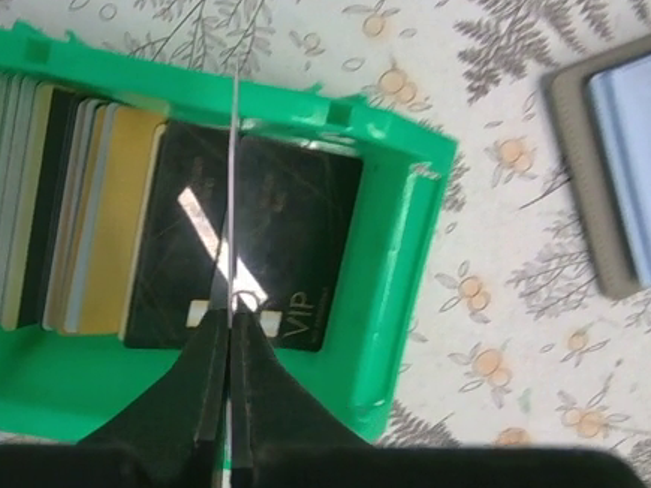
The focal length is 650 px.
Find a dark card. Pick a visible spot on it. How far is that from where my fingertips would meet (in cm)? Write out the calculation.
Where the fingertips would meet: at (231, 317), depth ≈ 14.9 cm
Dark card: at (183, 229), depth ≈ 25.0 cm
Forward = object depth − fingertip depth = 25.0 − 14.9 = 10.1 cm
Right of the fingertips ≈ -2.0 cm
Down from the fingertips ≈ -2.1 cm
Straight-line distance = √(forward² + right² + down²) = √(10.1² + (-2.0)² + (-2.1)²) = 10.5 cm
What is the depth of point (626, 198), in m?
0.268
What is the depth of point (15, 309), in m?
0.219
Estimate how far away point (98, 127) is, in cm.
22.2
